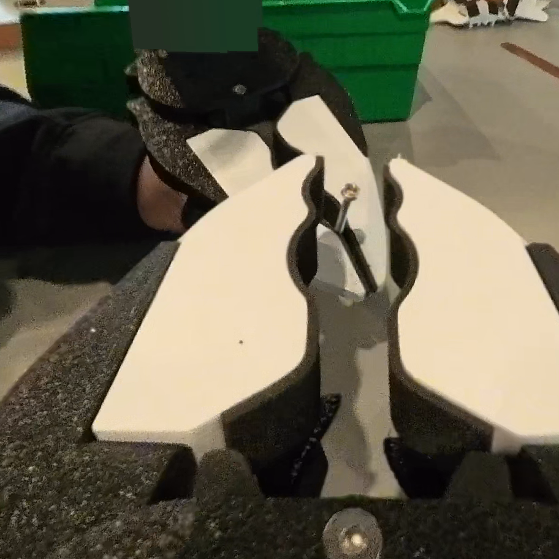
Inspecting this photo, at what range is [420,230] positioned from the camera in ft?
0.308

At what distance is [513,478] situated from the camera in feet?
0.208

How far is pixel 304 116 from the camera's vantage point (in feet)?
0.676

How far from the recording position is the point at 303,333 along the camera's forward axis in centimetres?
7.8

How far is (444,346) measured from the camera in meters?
0.073

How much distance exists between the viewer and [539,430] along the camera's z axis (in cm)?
6.2

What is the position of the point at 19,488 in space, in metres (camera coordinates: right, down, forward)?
(-0.028, 0.022, 0.066)

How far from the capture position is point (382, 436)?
0.206m

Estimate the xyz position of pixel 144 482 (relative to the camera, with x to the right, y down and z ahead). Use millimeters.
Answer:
(-14, 22, 65)

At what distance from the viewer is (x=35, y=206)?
0.948 ft

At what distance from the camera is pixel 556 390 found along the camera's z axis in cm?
6.5
